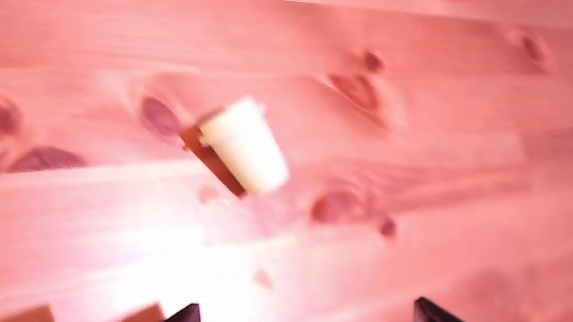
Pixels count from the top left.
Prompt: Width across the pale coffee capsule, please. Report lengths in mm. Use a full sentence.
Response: The physical width of the pale coffee capsule comes out to 29 mm.

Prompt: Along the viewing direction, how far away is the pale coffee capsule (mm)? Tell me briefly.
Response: The depth at the pale coffee capsule is 233 mm.

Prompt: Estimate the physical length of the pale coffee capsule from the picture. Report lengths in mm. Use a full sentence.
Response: The actual length of the pale coffee capsule is close to 45 mm.

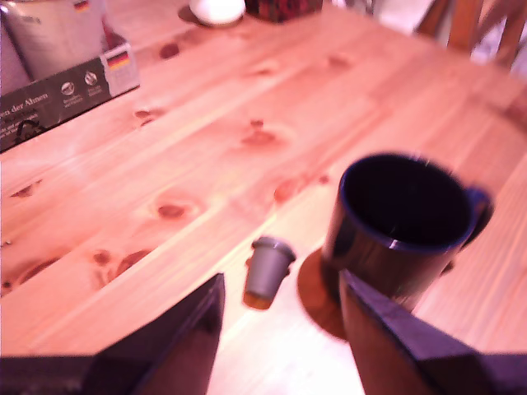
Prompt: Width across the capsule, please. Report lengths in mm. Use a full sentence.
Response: The physical width of the capsule comes out to 29 mm.

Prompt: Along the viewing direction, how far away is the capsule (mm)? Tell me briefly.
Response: The depth at the capsule is 272 mm.

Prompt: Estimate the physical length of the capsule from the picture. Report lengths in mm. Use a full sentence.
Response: The actual length of the capsule is close to 53 mm.

